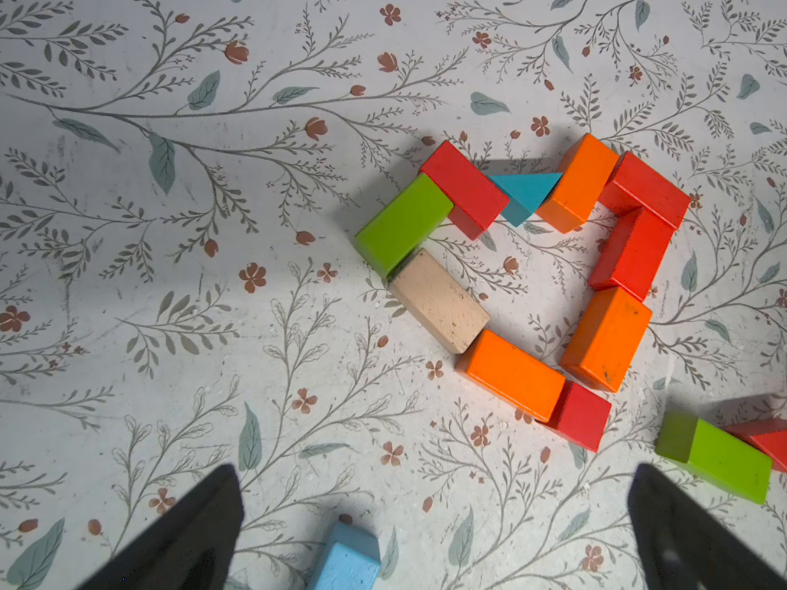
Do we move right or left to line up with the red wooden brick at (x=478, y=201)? right
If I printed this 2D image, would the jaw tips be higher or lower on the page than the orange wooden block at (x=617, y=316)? lower
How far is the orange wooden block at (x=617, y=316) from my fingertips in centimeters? 20.7 cm
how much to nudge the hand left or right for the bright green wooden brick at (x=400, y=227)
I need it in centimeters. 2.0 cm left
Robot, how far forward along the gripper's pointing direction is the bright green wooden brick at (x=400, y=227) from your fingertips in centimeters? 16.5 cm
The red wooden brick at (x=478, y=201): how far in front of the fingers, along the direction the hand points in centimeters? 18.6 cm
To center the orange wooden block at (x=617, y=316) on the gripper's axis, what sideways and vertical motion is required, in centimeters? 12.1 cm right, 6.3 cm down
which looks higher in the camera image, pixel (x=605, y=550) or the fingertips the fingertips
